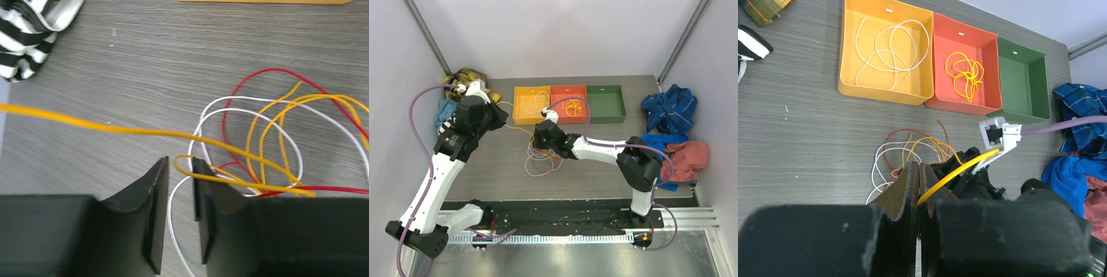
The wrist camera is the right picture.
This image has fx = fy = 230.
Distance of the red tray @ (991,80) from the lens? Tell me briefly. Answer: Close to 572 millimeters.
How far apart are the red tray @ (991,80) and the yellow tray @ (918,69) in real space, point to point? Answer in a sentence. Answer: I'd say 193 millimeters.
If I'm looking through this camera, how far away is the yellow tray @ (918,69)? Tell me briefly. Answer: Estimated at 521 millimeters.
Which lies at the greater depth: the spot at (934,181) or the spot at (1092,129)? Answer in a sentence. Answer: The more distant is the spot at (1092,129).
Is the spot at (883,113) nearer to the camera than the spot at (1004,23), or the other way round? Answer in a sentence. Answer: The closer one is the spot at (883,113).
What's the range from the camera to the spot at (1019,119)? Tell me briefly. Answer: Somewhere near 608 millimeters.
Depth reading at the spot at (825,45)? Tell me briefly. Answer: 440 millimeters.
